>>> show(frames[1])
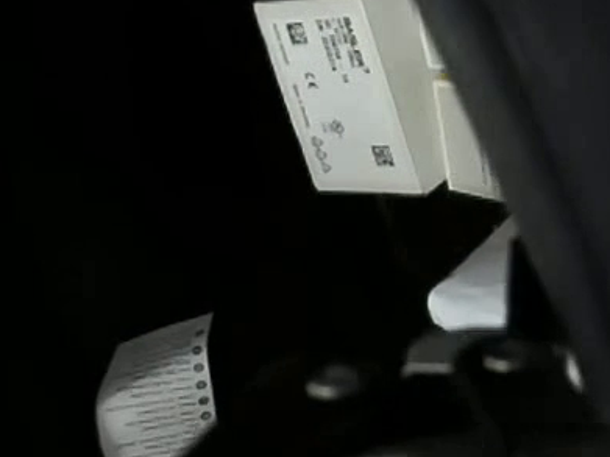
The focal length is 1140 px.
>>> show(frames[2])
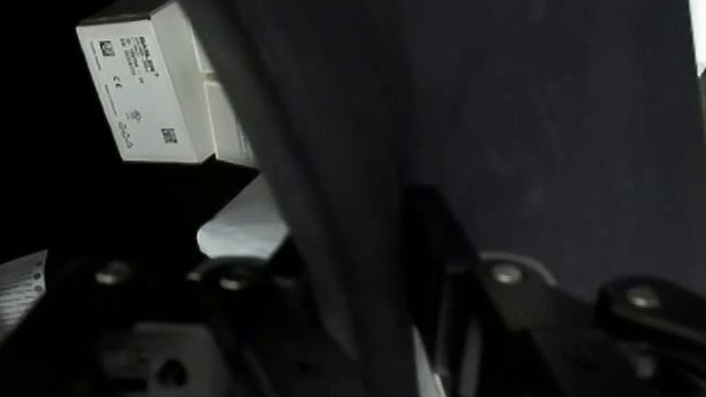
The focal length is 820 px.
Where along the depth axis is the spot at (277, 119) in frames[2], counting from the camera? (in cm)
About 14.9 cm
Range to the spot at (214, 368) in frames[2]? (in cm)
About 11.3 cm
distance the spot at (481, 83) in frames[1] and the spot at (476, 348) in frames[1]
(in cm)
About 3.3 cm
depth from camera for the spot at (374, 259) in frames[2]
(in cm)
About 16.4 cm
